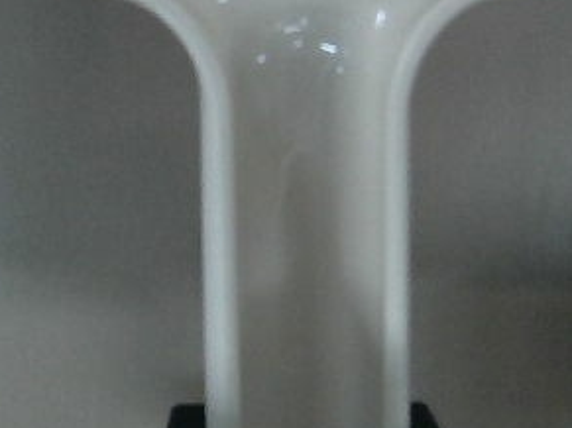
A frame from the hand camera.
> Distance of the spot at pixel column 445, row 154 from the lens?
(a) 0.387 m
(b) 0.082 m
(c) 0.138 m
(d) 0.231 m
d
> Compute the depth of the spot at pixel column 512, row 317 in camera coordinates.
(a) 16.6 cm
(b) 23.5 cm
b
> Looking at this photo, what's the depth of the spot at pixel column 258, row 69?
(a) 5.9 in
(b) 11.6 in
a
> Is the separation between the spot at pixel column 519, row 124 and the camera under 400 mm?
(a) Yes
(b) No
a
